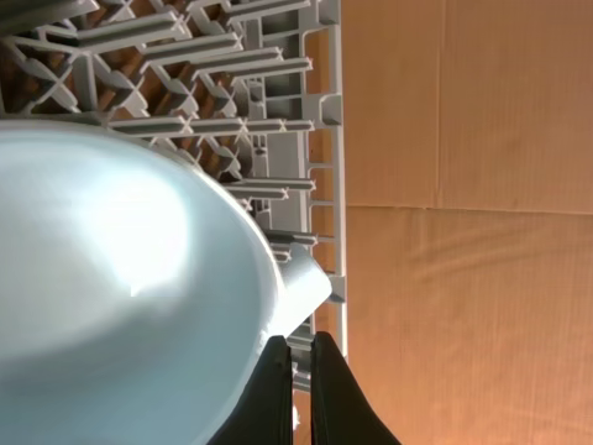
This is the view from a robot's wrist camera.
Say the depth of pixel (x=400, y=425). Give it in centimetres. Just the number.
66.1
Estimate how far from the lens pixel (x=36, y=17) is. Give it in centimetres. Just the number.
19.3
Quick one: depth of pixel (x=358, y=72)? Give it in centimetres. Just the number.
56.2
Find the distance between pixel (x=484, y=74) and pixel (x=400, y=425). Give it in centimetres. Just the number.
55.2
